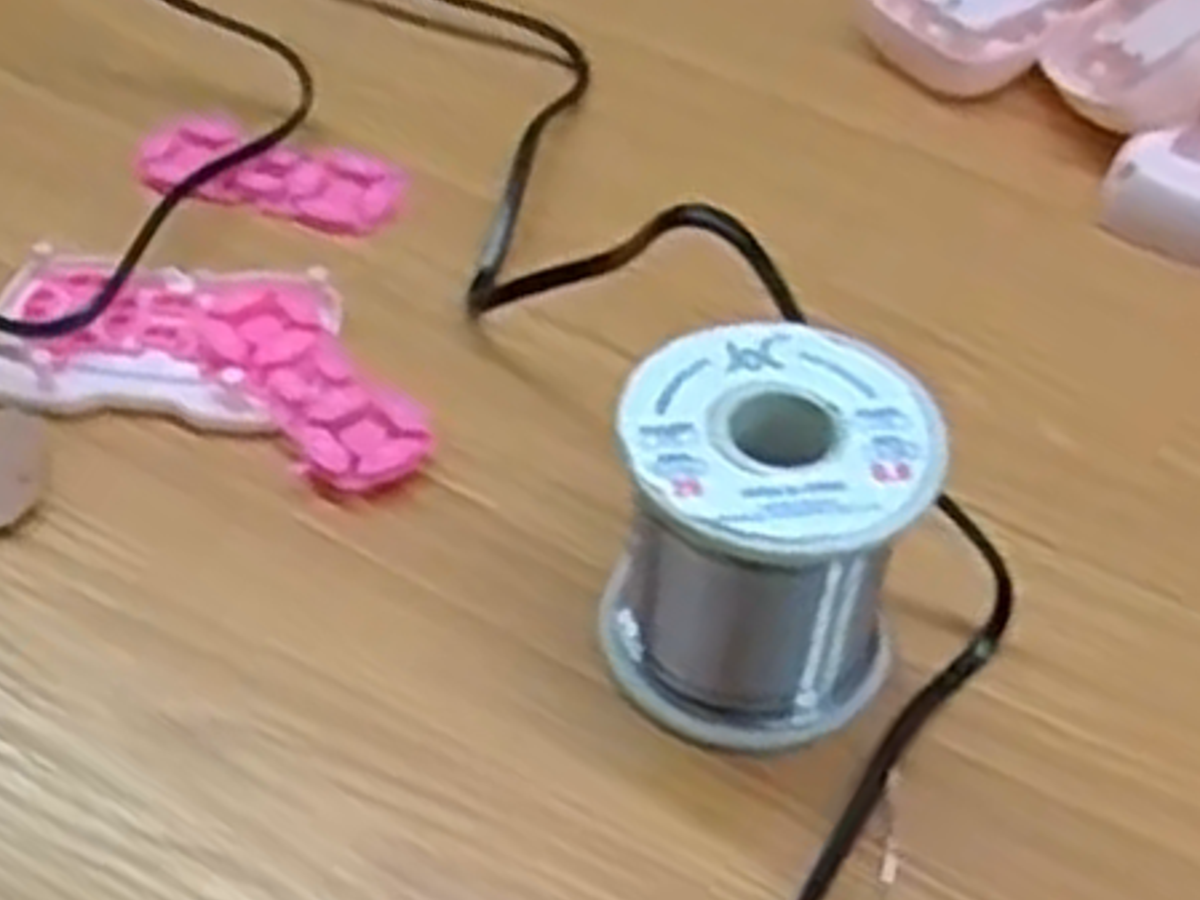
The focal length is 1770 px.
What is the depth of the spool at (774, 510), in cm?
36.5
